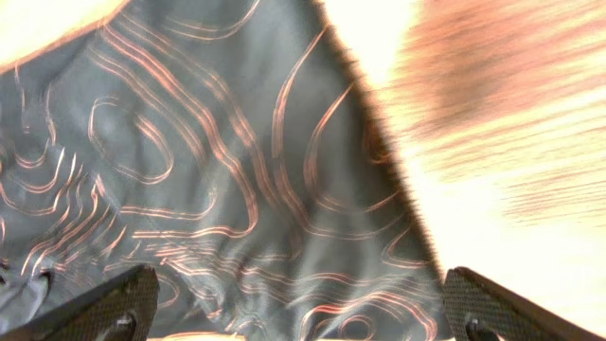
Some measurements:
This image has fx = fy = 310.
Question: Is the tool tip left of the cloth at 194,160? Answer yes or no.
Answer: no

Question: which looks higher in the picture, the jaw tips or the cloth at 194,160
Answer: The cloth at 194,160 is higher in the picture.

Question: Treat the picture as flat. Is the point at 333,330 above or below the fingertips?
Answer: The point at 333,330 appears below the fingertips in the picture.

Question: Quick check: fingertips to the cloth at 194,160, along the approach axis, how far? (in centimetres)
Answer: 7.8 cm more.

